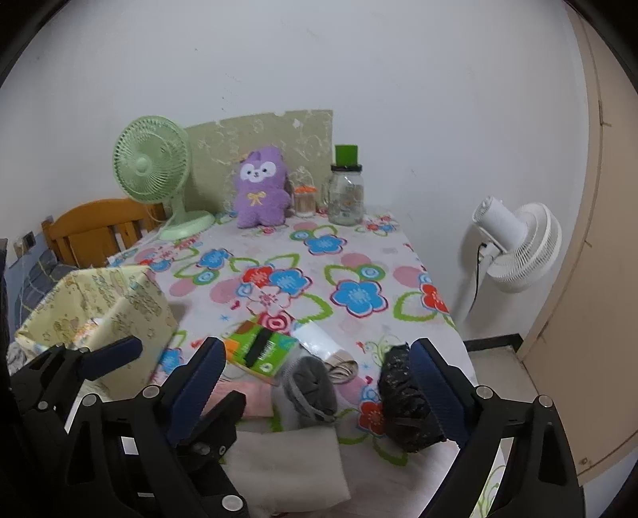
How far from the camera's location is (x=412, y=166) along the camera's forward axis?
0.611 meters

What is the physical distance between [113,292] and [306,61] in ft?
2.196

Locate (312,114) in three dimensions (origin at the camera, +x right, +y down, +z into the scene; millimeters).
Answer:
(-11, -418, 553)

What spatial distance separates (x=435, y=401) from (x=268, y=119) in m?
0.692

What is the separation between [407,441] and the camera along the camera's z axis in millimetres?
142

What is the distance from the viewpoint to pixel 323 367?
0.601 feet

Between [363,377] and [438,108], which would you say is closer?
[363,377]

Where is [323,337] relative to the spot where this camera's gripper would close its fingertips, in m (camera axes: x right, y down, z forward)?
(0.005, 0.032, 0.125)

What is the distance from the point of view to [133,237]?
2.348 feet

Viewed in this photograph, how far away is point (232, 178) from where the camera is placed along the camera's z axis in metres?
0.651

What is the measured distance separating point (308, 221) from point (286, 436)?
0.499m

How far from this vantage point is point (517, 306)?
862mm

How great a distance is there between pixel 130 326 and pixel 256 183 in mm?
447

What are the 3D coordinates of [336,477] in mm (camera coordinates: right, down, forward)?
(14, 149, 132)

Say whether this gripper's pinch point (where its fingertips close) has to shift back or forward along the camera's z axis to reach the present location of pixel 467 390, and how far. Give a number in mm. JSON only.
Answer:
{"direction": "back", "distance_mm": 64}

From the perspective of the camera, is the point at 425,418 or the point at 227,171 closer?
the point at 425,418

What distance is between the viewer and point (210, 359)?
0.309ft

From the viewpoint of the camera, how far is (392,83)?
0.486 m

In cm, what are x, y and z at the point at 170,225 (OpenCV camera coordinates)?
(-40.4, -13.1, 58.1)

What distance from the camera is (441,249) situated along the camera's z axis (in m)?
0.743

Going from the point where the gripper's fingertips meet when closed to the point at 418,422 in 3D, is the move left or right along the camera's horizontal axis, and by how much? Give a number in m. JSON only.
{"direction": "right", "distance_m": 0.075}

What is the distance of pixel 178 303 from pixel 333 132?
55.0 cm

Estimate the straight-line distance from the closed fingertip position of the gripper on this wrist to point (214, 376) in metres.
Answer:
0.059

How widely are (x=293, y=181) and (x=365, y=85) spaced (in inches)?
13.52

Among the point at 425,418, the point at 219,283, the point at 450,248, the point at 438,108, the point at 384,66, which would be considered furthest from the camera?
the point at 450,248

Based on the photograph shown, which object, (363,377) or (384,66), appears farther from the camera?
(384,66)

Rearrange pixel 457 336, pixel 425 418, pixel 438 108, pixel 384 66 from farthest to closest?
pixel 438 108 → pixel 384 66 → pixel 457 336 → pixel 425 418
